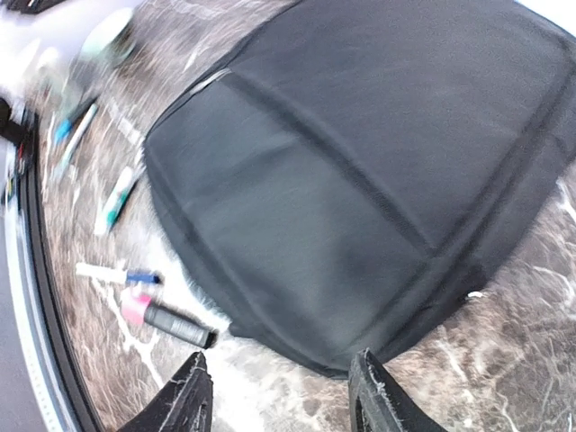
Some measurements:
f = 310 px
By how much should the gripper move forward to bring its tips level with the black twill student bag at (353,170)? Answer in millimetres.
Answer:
113 mm
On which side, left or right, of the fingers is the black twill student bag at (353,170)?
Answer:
right
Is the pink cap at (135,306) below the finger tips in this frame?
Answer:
no
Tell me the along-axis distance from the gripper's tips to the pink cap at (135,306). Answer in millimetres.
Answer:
164 mm
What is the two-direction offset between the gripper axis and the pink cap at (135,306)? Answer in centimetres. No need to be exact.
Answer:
left by 16 cm, then down by 13 cm
